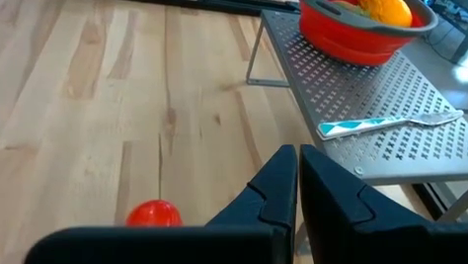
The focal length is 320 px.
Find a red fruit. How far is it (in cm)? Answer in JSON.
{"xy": [155, 213], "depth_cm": 30.5}
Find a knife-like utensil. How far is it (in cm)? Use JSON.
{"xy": [331, 130], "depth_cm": 30.0}
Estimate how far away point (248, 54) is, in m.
0.648
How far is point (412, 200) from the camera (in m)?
0.463
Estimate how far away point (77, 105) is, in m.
0.433
